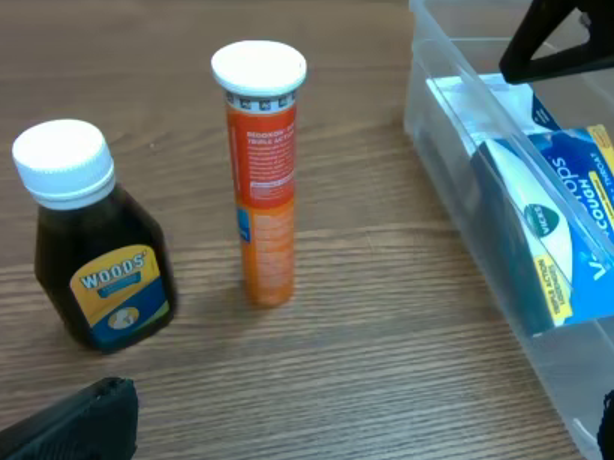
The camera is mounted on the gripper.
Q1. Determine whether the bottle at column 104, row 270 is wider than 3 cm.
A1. yes

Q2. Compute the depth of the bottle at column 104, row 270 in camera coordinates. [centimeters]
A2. approximately 19.9 cm

